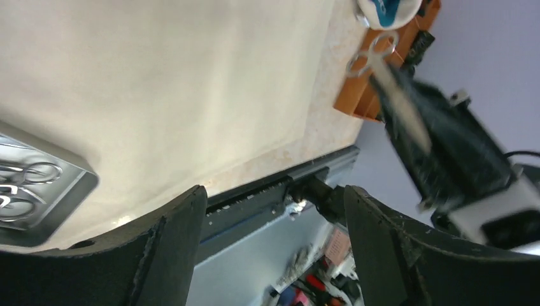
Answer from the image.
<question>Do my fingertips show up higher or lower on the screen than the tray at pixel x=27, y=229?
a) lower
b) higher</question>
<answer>b</answer>
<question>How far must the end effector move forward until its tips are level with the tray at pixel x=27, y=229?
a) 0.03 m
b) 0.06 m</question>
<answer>a</answer>
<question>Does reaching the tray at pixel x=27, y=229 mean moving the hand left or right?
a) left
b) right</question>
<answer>a</answer>
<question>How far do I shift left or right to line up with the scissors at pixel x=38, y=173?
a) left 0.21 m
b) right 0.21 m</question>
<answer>a</answer>
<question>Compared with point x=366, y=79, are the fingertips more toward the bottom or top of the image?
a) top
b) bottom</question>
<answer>b</answer>
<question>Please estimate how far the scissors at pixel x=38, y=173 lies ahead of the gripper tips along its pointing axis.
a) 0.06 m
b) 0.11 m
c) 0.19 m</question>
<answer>a</answer>
